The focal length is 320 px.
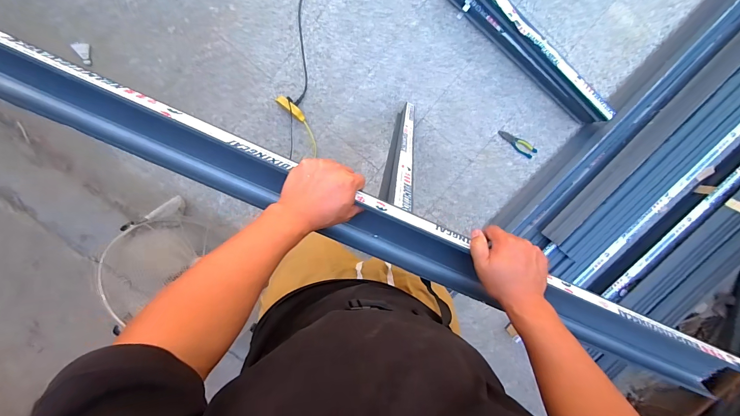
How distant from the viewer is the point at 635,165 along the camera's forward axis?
1.392 meters

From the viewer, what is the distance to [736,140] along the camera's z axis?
145.5 cm

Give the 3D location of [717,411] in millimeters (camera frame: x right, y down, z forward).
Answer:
(1717, 1004, 1566)

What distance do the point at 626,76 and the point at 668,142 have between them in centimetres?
34.3

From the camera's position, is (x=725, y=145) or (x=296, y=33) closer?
(x=296, y=33)

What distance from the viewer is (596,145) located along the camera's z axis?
140.4cm

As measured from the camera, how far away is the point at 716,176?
1.493m

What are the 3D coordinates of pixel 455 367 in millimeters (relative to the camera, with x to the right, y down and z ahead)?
(93, 174, 347)

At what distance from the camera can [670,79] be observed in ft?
4.596

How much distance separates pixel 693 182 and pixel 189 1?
91.47 inches

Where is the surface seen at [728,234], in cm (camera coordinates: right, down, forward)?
(173.0, 13.0, 153.3)

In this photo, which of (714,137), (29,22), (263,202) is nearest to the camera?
(263,202)

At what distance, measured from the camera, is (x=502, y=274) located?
1.579 feet

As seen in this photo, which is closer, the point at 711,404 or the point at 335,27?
the point at 335,27

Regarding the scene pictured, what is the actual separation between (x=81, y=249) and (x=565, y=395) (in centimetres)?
173.0

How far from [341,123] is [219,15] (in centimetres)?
65.0

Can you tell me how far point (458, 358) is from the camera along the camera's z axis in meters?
0.366

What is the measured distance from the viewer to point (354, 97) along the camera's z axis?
1.368m

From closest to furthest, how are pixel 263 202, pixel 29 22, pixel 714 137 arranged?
pixel 263 202 < pixel 29 22 < pixel 714 137

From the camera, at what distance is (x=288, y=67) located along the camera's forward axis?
133.5cm

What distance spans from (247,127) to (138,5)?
0.620 m

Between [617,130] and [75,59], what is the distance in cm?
227.8

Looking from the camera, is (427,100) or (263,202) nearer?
(263,202)
